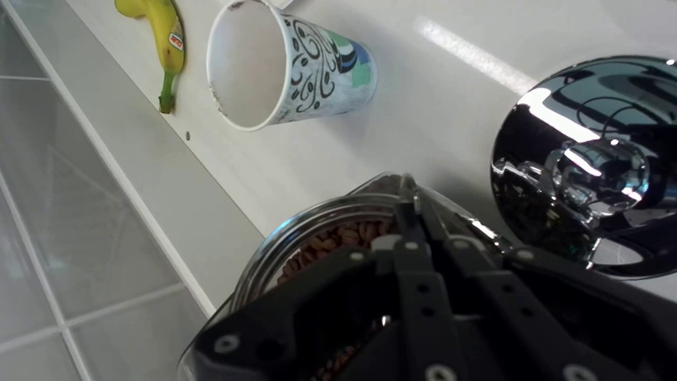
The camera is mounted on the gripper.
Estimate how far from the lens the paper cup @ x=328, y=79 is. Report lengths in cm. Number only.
27.2
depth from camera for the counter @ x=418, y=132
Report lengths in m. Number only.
0.311
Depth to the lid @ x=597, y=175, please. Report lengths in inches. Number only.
8.8
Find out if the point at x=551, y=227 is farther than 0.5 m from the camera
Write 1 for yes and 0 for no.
0
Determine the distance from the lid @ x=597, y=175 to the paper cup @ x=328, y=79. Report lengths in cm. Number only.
17.8
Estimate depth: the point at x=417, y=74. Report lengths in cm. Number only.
30.4
